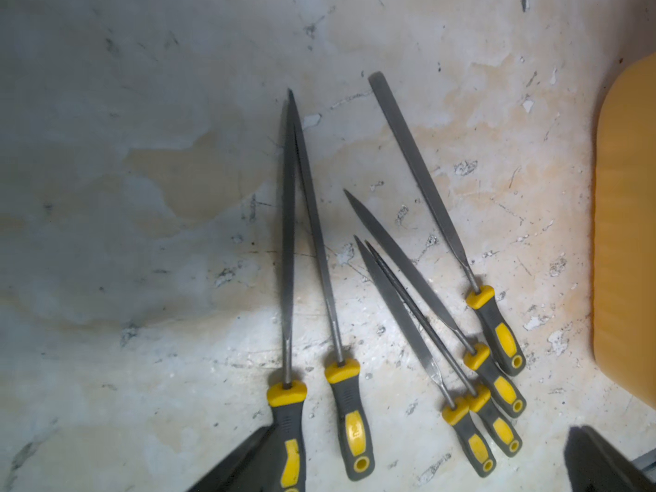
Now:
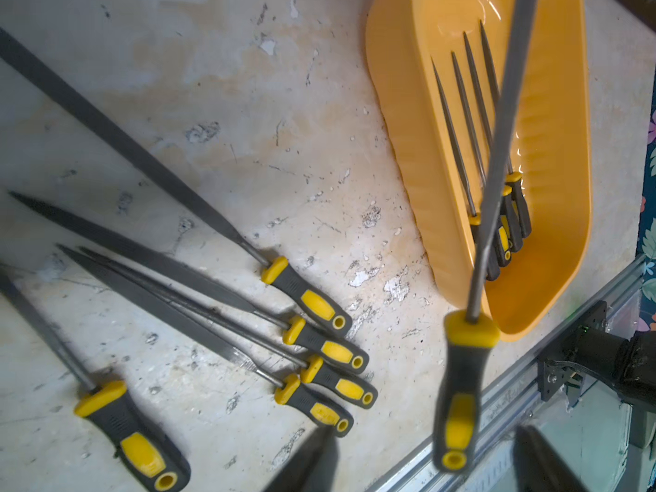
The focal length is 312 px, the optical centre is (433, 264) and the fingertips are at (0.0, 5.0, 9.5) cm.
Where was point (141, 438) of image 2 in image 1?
[358, 417]
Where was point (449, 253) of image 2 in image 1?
[634, 322]
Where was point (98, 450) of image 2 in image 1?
[319, 414]
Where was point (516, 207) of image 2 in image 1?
out of view
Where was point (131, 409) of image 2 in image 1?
[357, 388]
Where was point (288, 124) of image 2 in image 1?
[522, 171]
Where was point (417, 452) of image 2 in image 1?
out of view
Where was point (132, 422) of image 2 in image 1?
[356, 400]
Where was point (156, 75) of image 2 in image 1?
[452, 118]
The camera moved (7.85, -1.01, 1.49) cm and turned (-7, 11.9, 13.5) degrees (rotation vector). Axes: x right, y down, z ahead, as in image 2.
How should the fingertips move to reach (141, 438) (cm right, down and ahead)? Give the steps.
Match in image 1: (358, 417)
Lens distortion: small
Without the rotation = (358, 417) rotated by (7, -11.9, -13.5) degrees = (327, 401)
Disparity in x = 327 - 141 = 186 px
Pixels from centre = 327 - 433 = -106 px
Depth = (focal length * move right - pixels from centre * move ahead) / disparity = (312 * 7.85 - (-106) * 1.49) / 186 = (2449.2 - (-157.94)) / 186 = 2607.14 / 186 = 14.0 cm
Right of the camera ≈ -13.2 cm
Down from the camera ≈ 7.3 cm
Offset = (right, down, depth) - fingertips = (-13.2, 7.3, 14.0) - (0.0, 5.0, 9.5) = (-13.2, 2.3, 4.5) cm
Between the fingers? no
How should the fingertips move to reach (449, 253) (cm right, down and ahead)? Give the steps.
Match in image 1: (634, 322)
Lens distortion: small
Without the rotation = (634, 322) rotated by (7, -11.9, -13.5) degrees = (554, 244)
Disparity in x = 554 - 449 = 105 px
Pixels from centre = 554 - 433 = 121 px
Depth = (focal length * move right - pixels from centre * move ahead) / disparity = (312 * 7.85 - 121 * 1.49) / 105 = (2449.2 - 180.29) / 105 = 2268.91 / 105 = 21.6 cm
Right of the camera = (x - centre x) * depth / focal length = (449 - 433) * 21.6 / 312 = 1.1 cm
Down from the camera = (y - centre y) * depth / focal length = (253 - 264) * 21.6 / 312 = -0.8 cm
Offset = (right, down, depth) - fingertips = (1.1, -0.8, 21.6) - (0.0, 5.0, 9.5) = (1.1, -5.8, 12.1) cm
Between the fingers? no
